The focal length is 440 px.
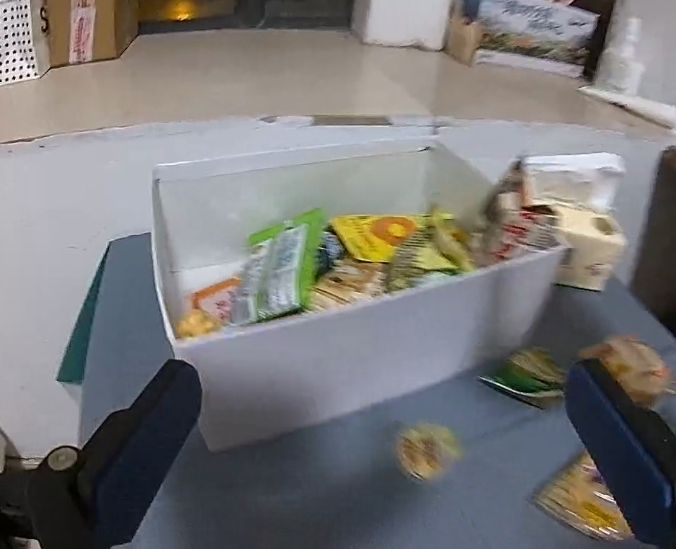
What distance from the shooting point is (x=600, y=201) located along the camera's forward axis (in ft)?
1.379

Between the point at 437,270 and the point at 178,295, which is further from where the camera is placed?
the point at 178,295

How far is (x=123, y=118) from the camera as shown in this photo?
408 mm

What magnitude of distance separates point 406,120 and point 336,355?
306 mm

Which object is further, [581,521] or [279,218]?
[279,218]

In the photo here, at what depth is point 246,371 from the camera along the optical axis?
24.2 cm

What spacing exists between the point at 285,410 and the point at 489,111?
43.9 cm

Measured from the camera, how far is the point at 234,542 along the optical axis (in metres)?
0.239

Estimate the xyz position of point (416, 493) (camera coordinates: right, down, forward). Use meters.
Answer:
(0.050, 0.151, 0.275)

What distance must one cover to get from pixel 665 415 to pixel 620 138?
17.18 inches

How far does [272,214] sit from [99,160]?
0.196m

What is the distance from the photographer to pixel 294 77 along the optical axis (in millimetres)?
545

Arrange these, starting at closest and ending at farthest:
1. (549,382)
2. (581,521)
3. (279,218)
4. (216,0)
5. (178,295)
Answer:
(581,521) → (549,382) → (178,295) → (279,218) → (216,0)

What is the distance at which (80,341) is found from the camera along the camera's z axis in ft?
1.721

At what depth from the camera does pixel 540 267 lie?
0.989 ft

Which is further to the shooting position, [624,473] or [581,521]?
[581,521]

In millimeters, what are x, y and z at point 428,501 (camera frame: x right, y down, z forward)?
(57, 156, 270)

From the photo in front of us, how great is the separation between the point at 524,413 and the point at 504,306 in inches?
3.76

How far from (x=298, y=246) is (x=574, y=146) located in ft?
1.421

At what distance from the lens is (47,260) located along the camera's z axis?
1.497ft

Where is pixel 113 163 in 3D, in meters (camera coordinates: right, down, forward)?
(-0.236, -0.108, 0.409)

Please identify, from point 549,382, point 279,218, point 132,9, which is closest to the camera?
point 549,382

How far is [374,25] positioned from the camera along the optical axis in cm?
72.2
